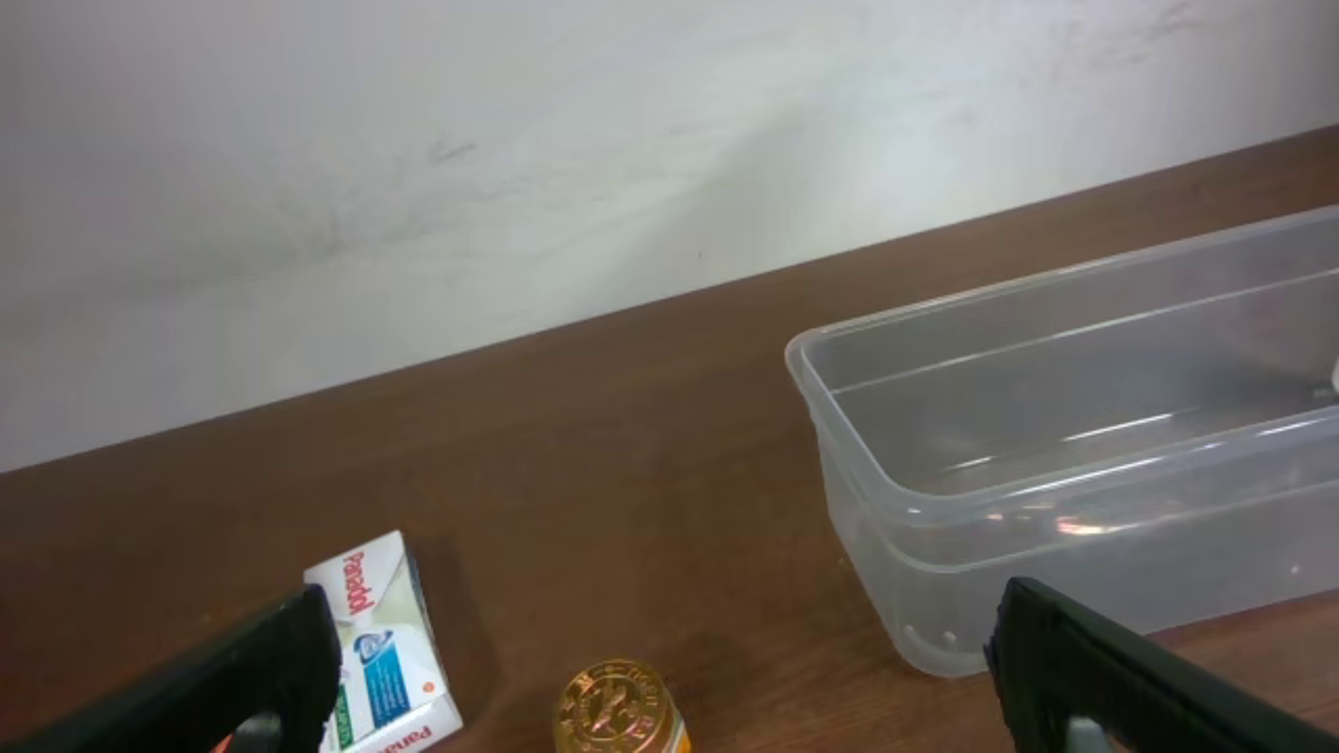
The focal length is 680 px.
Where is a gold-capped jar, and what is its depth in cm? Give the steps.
Location: (616, 714)
Edges: (557, 705), (674, 705)
Size in pixels = 674 - 557 = 117 px
Actual size ≈ 3.9 cm
Distance from the camera = focal length * actual size / size in pixels = 680 * 3.9 / 117 = 22.7 cm
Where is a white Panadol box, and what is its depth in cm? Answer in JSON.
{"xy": [398, 714], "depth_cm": 26.5}
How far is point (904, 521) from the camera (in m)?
0.212
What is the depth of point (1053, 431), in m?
0.350
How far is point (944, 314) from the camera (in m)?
0.312
